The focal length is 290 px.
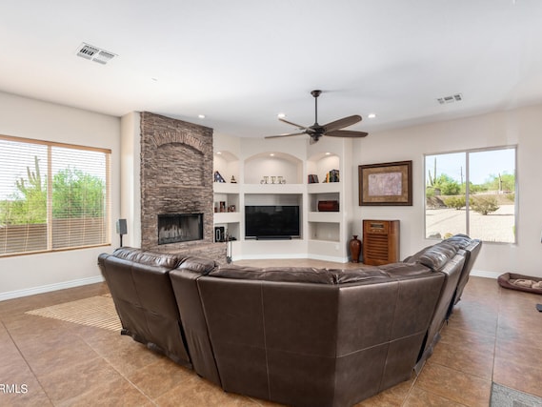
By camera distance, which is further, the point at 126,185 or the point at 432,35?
the point at 126,185

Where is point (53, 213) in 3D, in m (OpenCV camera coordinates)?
(-3.42, 0.16, 4.56)

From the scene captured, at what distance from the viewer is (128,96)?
425cm

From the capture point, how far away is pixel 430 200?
5907mm

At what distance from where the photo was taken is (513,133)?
4.97m

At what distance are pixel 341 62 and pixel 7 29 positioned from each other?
319 centimetres

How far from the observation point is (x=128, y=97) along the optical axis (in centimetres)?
429

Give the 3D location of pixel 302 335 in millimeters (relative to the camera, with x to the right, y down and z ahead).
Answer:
(182, 765, 1714)

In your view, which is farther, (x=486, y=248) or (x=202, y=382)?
(x=486, y=248)

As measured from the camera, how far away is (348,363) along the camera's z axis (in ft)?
5.81

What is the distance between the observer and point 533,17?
97.6 inches

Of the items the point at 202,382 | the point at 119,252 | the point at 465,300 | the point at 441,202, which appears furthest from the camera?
the point at 441,202

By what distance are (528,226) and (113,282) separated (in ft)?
19.9

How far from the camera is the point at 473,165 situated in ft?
17.8

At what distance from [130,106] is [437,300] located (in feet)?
15.8

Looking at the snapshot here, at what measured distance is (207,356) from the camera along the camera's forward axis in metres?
2.06

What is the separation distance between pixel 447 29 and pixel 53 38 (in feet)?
11.8

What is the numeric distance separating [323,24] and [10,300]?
5.16m

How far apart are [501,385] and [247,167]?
624cm

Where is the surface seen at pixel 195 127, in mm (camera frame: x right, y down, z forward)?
(-1491, -1507, 5782)

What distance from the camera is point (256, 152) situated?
7.03m

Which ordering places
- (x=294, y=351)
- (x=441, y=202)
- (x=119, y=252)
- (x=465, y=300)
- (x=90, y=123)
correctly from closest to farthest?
(x=294, y=351)
(x=119, y=252)
(x=465, y=300)
(x=90, y=123)
(x=441, y=202)

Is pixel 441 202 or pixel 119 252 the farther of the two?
pixel 441 202
